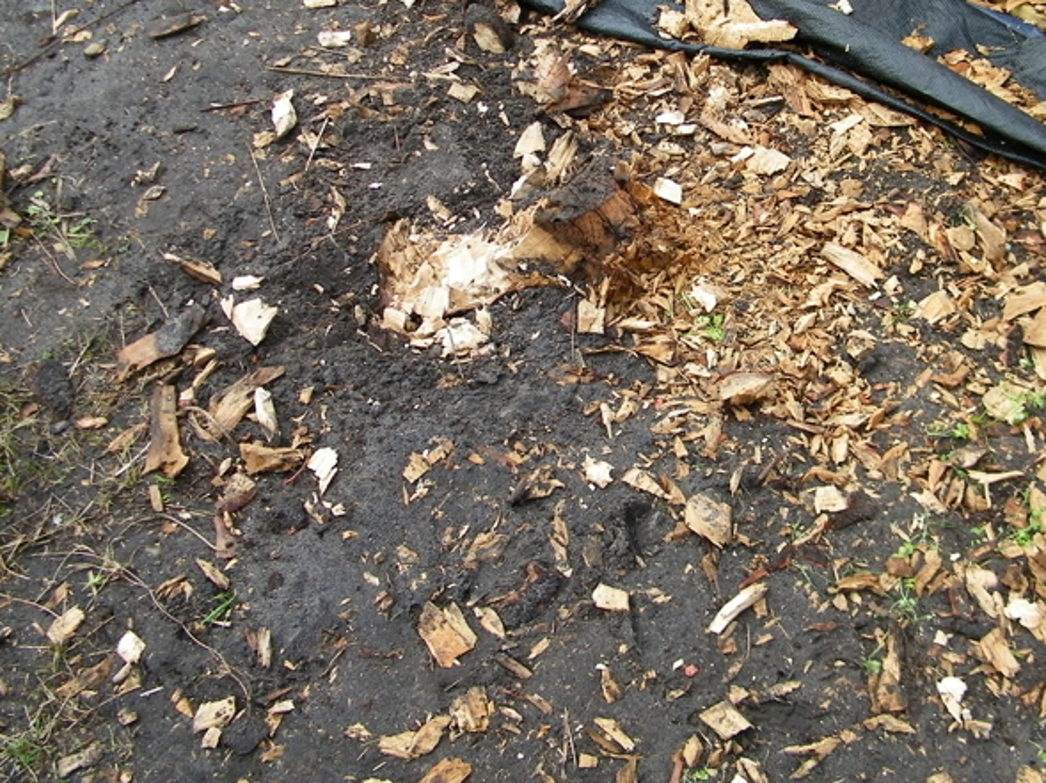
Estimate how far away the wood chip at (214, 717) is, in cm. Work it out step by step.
Edge pixels: (192, 719), (236, 710)
Physical size ≈ 4.9 cm
Apparent size = √((236 - 192)² + (719 - 710)²) = 45 px
Focal length ≈ 1150 px
Depth = focal length · physical size / apparent size = 1150 · 4.9 / 45 = 125.2 cm
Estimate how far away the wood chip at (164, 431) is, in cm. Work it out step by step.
Edge pixels: (174, 386), (165, 476)
Physical size ≈ 12.4 cm
Apparent size = √((174 - 165)² + (476 - 386)²) = 90 px
Depth = focal length · physical size / apparent size = 1150 · 12.4 / 90 = 158.4 cm
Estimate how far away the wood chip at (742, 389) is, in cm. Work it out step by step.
Edge pixels: (717, 388), (773, 388)
Physical size ≈ 7.1 cm
Apparent size = 773 - 717 = 56 px
Depth = focal length · physical size / apparent size = 1150 · 7.1 / 56 = 145.8 cm
